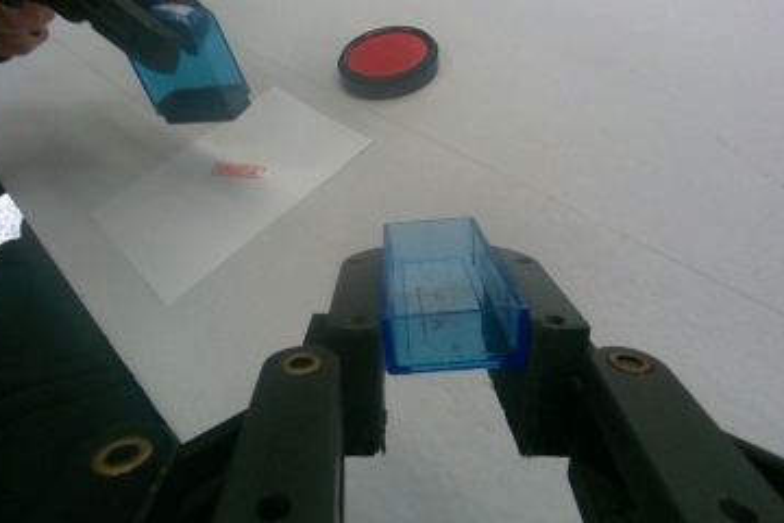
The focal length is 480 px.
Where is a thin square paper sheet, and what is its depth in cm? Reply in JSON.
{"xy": [188, 214], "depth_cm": 27.5}
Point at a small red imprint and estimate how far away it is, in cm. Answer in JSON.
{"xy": [249, 171], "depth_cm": 29.0}
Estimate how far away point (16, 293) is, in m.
0.279
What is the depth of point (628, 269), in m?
0.210
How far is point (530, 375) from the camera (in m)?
0.077
